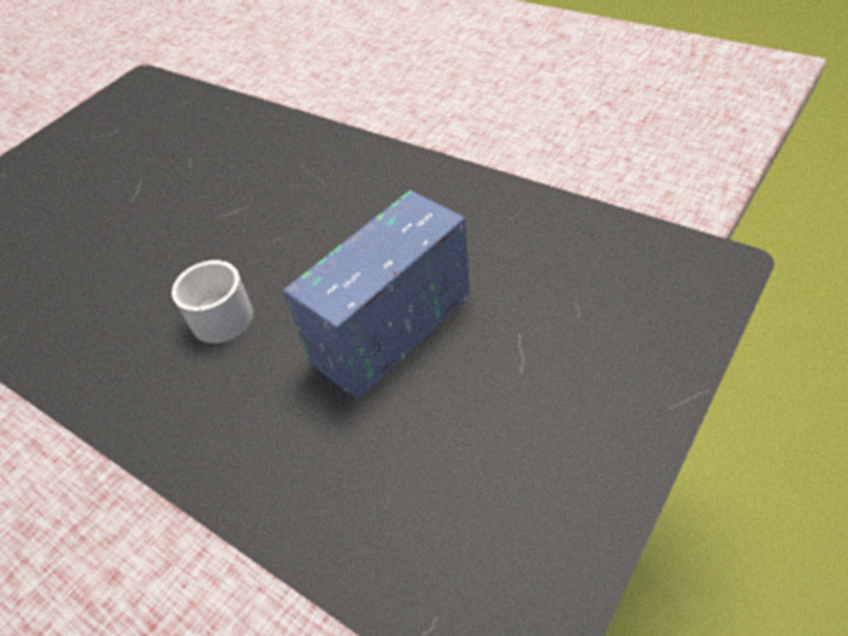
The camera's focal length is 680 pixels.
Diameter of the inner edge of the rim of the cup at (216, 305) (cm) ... 4.2 centimeters
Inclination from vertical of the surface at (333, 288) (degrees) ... 90 degrees
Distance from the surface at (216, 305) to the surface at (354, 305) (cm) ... 11.9 centimeters
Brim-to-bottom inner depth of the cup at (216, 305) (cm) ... 3.2 centimeters
